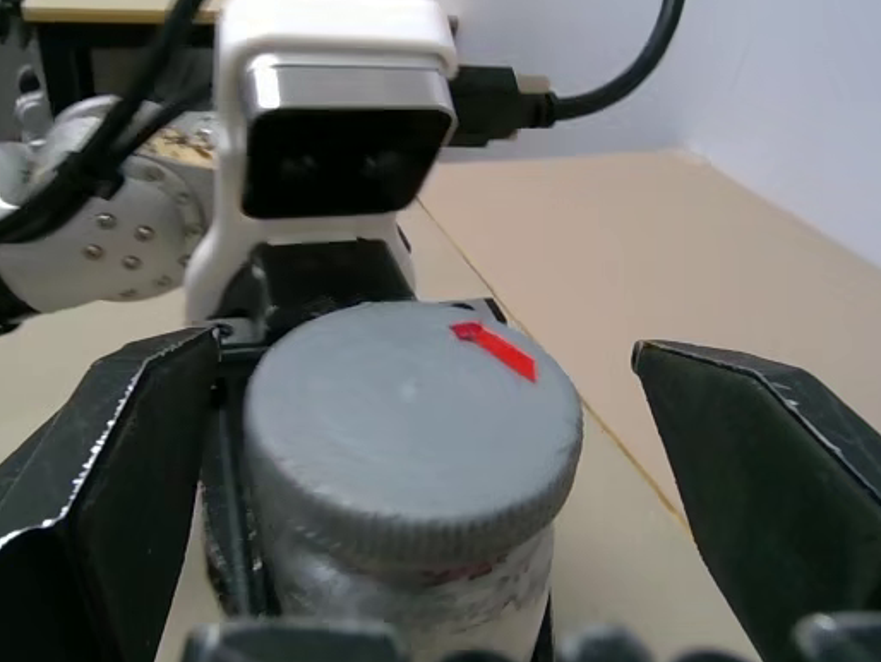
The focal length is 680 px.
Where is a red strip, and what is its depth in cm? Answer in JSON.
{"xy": [470, 331], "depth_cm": 10.6}
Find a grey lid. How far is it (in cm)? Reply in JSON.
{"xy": [405, 448], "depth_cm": 8.4}
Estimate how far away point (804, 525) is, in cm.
6.8
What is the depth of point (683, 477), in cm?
9.0
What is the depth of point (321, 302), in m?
0.150
